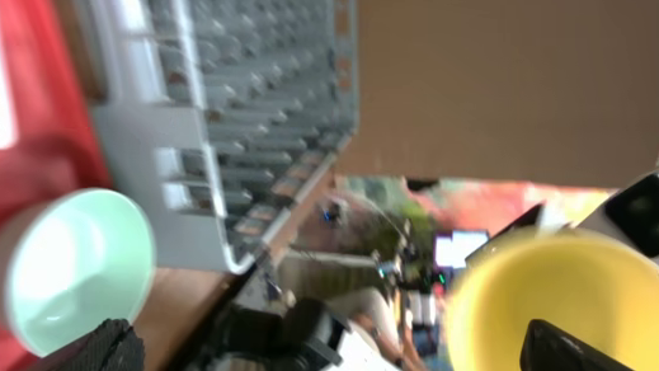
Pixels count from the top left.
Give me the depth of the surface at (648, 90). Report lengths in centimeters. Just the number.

74.2

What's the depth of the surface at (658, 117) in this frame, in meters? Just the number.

0.756

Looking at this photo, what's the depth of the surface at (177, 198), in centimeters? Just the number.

35.5

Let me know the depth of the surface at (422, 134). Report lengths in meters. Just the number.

0.903

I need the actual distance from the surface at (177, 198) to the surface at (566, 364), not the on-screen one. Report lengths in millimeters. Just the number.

330

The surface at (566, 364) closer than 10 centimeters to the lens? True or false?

true

